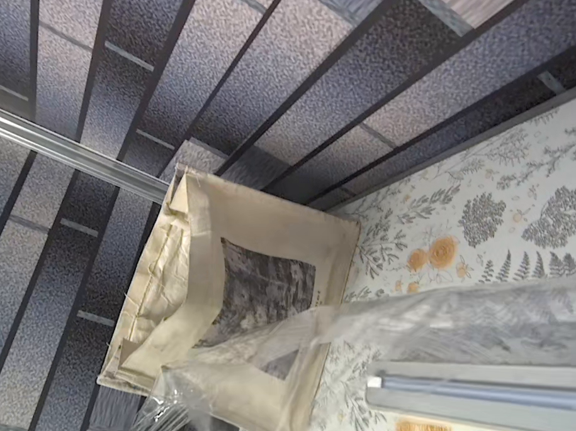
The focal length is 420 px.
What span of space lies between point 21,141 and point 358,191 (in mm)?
653

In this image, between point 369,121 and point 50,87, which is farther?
point 50,87

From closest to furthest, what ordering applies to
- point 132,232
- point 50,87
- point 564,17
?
point 564,17
point 50,87
point 132,232

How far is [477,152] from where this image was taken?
564mm

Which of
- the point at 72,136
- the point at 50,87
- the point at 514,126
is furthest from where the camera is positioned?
the point at 72,136

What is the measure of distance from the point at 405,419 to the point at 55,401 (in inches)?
23.95

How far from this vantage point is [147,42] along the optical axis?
570 millimetres

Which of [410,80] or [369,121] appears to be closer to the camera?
[410,80]

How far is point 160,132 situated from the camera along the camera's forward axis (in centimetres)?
74.9

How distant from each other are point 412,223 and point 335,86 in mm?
208

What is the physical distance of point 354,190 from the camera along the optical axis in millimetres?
786

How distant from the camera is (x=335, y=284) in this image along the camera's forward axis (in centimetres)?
68.5

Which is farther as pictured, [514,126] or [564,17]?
[514,126]

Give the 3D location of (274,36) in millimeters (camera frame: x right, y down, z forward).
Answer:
(-18, -203, 530)

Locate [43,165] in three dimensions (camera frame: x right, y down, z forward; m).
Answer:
(-0.490, -0.093, 0.812)

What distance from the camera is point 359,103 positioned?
60.4cm

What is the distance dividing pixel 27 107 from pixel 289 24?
528 millimetres

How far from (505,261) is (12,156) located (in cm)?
84.2

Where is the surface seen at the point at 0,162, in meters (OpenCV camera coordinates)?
(-0.551, -0.095, 0.772)

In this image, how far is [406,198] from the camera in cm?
64.8

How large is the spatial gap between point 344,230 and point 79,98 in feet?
1.621

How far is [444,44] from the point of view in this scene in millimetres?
503

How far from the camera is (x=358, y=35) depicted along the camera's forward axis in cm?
51.0
